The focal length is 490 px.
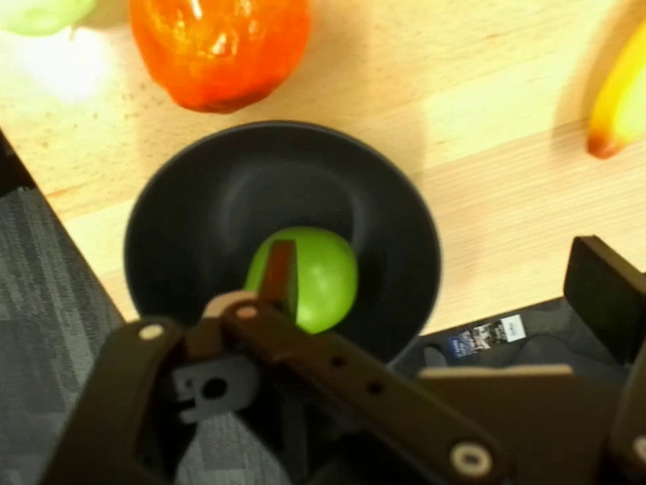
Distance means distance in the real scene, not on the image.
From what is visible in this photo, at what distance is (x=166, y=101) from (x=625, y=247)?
1.005 ft

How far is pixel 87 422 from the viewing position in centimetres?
8.4

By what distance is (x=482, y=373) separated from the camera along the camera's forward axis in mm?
93

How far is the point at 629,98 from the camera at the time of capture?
0.879 ft

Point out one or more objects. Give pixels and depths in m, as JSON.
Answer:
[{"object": "black bowl", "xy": [197, 209], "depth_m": 0.298}]

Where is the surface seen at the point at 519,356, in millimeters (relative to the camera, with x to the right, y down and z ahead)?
(489, 284, 1193)

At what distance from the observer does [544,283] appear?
32.7 centimetres

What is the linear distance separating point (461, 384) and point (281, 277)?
0.193ft

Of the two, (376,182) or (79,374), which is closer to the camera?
(376,182)

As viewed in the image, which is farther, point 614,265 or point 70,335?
point 70,335

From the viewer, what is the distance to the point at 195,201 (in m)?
0.294

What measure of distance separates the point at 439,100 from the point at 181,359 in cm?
23.4

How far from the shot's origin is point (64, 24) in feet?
0.826

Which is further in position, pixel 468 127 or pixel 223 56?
pixel 468 127

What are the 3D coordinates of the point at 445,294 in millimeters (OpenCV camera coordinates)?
(84, 36, 335)

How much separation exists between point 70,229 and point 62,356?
1198 mm

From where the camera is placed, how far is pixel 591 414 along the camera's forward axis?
77 mm

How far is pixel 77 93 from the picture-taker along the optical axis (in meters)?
0.307
